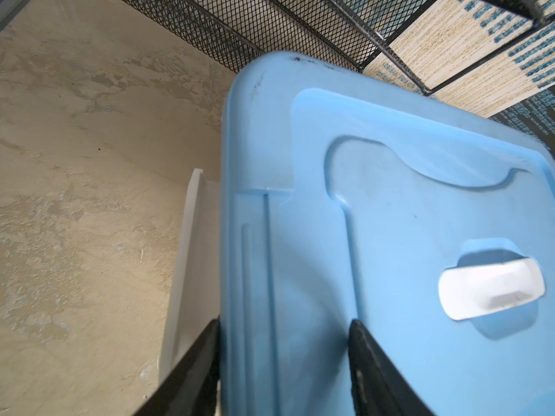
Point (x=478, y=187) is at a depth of 16.0 cm.
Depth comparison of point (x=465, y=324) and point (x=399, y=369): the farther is point (x=465, y=324).
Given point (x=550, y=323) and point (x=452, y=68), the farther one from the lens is point (x=452, y=68).
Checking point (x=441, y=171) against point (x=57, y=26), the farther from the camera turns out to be point (x=57, y=26).
